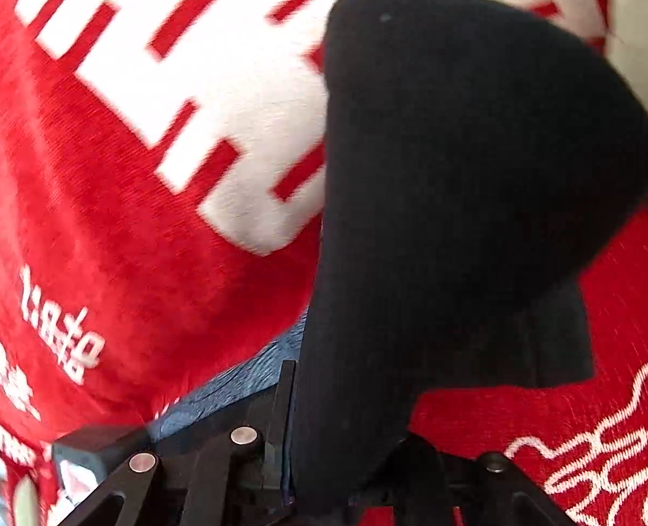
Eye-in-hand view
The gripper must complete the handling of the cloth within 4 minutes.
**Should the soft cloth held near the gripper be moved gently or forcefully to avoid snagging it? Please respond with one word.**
Gently

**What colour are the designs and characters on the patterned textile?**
The designs and characters are white.

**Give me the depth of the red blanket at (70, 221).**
22.0 cm.

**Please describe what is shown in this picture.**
A dark gripper is positioned at a piece of plain cloth, with patterned textile and a patch of other fabric visible behind it.

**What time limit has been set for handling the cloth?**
4 minutes

